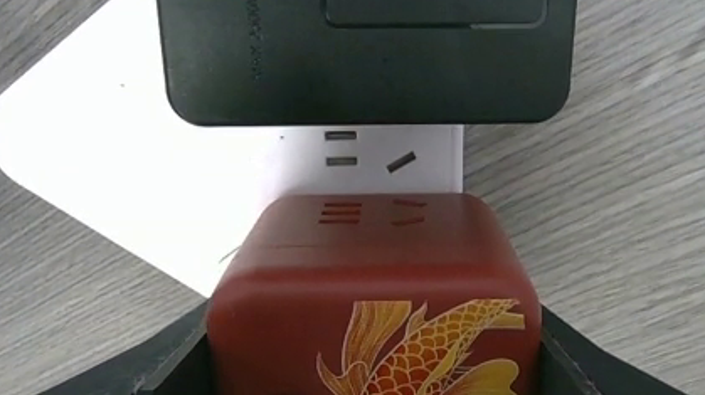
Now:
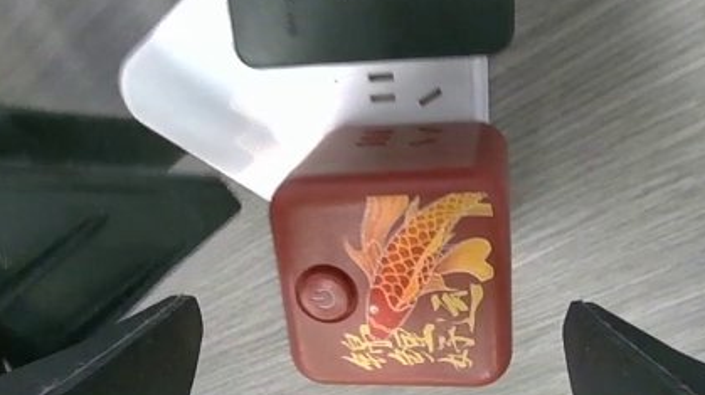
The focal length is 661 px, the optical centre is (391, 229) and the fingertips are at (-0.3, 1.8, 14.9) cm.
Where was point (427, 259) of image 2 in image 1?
[431, 386]
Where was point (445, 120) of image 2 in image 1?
[420, 191]
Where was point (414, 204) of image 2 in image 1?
[419, 312]
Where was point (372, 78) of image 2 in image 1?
[329, 135]
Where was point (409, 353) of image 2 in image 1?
out of view
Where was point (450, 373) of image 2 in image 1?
out of view
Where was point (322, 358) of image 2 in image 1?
out of view
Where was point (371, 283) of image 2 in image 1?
out of view
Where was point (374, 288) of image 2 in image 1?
out of view
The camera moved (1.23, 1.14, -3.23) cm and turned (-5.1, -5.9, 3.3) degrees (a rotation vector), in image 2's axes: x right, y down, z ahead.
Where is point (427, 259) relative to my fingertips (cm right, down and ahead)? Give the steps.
Match in image 1: (431, 386)
Lens distortion: small
Without the rotation = (431, 386) rotated by (5.1, 5.9, -3.3) degrees = (506, 322)
Parallax in x = 506 − 427 = 79 px
Pixels from centre = 506 − 391 = 115 px
Depth = (focal length × move right − pixels from centre × move ahead) ÷ parallax = (661 × 1.23 − 115 × (-3.23)) ÷ 79 = (813.03 − (-371.45)) ÷ 79 = 1184.48 ÷ 79 = 15.0 cm
Right of the camera = (x − centre x) × depth ÷ focal length = (427 − 391) × 15.0 ÷ 661 = 0.8 cm
Down from the camera = (y − centre y) × depth ÷ focal length = (259 − 229) × 15.0 ÷ 661 = 0.7 cm
Offset = (right, down, depth) − fingertips = (0.8, 0.7, 15.0) − (-0.3, 1.8, 14.9) = (1.1, -1.1, 0.1) cm
Between the fingers? maybe
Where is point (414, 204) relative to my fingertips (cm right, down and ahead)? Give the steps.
Match in image 1: (419, 312)
Lens distortion: small
Without the rotation = (419, 312) rotated by (5.1, 5.9, -3.3) degrees = (490, 250)
Parallax in x = 490 − 414 = 76 px
Pixels from centre = 490 − 391 = 99 px
Depth = (focal length × move right − pixels from centre × move ahead) ÷ parallax = (661 × 1.23 − 99 × (-3.23)) ÷ 76 = (813.03 − (-319.77)) ÷ 76 = 1132.8 ÷ 76 = 14.9 cm
Right of the camera = (x − centre x) × depth ÷ focal length = (414 − 391) × 14.9 ÷ 661 = 0.5 cm
Down from the camera = (y − centre y) × depth ÷ focal length = (204 − 229) × 14.9 ÷ 661 = -0.6 cm
Offset = (right, down, depth) − fingertips = (0.5, -0.6, 14.9) − (-0.3, 1.8, 14.9) = (0.8, -2.4, 0.0) cm
Between the fingers? no
